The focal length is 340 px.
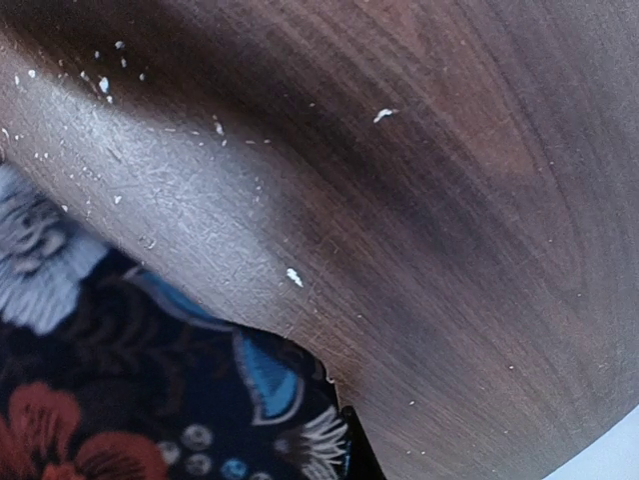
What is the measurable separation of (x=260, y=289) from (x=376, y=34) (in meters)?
0.104

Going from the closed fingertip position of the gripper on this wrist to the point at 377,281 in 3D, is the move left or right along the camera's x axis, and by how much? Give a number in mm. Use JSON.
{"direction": "right", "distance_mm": 20}

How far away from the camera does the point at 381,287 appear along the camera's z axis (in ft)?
0.443

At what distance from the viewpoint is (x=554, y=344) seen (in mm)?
160

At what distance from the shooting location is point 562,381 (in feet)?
0.577

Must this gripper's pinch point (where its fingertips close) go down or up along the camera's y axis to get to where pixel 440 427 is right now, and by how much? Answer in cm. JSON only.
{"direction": "down", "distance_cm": 6.3}

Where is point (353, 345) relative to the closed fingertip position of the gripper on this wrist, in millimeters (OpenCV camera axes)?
(12, -6, 54)

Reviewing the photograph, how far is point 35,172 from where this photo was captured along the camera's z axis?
0.106 meters

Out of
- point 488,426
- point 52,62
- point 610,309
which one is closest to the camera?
point 52,62

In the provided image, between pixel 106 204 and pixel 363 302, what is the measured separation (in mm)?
112

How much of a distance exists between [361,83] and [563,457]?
386 mm

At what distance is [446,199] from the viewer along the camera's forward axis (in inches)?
4.80

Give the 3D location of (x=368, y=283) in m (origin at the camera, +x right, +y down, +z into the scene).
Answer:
(0.018, 0.018, 0.134)

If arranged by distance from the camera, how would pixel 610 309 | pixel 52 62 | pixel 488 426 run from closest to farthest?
pixel 52 62 < pixel 610 309 < pixel 488 426

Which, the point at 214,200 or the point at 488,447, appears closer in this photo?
the point at 214,200

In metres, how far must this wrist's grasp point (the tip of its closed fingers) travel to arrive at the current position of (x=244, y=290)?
0.062

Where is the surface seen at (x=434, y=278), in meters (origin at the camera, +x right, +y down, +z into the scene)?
(0.046, 0.017, 0.135)

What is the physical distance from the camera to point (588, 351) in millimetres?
167

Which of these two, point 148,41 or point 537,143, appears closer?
point 148,41

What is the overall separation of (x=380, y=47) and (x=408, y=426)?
193mm

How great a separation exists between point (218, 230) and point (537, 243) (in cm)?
13.6

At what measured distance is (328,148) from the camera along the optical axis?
11.2 centimetres

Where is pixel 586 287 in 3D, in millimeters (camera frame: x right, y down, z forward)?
(143, 27, 145)

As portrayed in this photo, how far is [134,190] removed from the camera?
4.47 inches

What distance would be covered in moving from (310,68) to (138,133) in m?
0.065

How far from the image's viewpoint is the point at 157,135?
0.349 ft

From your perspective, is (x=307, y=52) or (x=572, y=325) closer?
(x=307, y=52)
